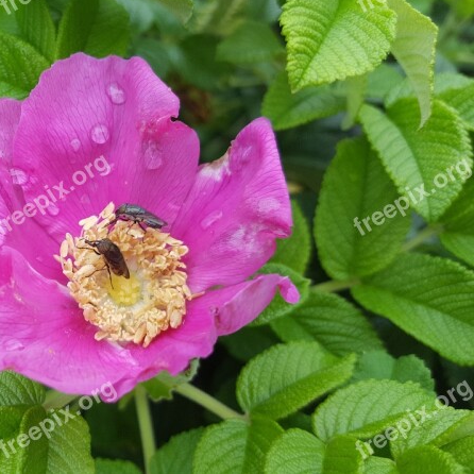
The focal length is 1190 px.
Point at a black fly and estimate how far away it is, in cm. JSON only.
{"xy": [138, 217], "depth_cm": 24.8}
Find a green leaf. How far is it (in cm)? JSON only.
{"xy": [357, 215], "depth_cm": 27.2}
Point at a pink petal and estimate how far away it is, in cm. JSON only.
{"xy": [54, 333], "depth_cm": 24.5}
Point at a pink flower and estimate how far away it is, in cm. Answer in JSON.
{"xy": [71, 201], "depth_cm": 26.0}
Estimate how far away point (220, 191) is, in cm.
24.6
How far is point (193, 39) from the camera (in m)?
0.338
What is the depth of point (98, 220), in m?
0.263
